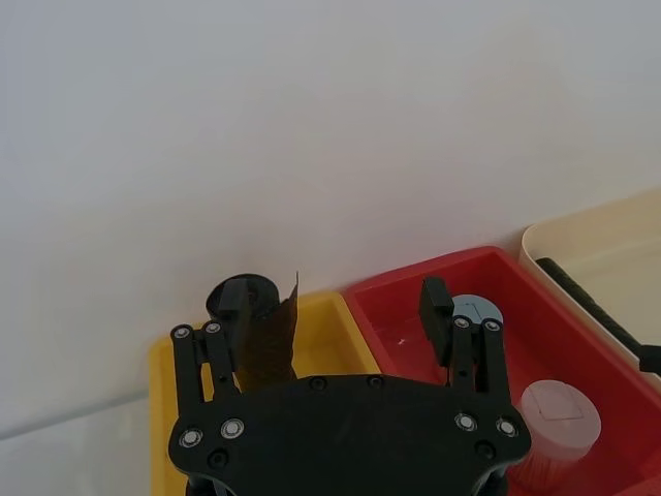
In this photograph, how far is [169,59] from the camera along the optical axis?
9.65 inches

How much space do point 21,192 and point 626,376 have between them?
0.467 m

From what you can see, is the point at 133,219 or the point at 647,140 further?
the point at 647,140

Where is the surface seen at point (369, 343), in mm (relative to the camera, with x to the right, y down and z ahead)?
(36, 85, 368)

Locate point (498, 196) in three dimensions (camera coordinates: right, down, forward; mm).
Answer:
(177, -56, 425)

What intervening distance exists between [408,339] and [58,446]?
0.359 m

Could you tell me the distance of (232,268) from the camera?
1.142 feet

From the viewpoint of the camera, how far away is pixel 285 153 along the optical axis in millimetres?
307

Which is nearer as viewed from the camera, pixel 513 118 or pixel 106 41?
pixel 106 41

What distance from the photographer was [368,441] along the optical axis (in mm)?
98

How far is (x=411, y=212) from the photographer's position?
39.2 cm

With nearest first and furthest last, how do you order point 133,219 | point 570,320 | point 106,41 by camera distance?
point 106,41 < point 133,219 < point 570,320

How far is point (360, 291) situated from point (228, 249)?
0.144 meters

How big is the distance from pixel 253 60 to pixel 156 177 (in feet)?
0.338

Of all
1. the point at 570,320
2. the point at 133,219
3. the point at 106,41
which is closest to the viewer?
the point at 106,41

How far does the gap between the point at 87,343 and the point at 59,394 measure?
74mm

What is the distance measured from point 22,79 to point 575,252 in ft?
1.857

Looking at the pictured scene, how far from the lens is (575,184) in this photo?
18.02 inches

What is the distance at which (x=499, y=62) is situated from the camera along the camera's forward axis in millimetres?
336

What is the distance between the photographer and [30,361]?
0.342m

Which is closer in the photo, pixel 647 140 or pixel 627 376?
pixel 627 376

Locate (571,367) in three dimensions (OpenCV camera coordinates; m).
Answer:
(0.228, 0.111, 0.379)

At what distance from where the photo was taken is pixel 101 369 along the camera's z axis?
37.7 centimetres
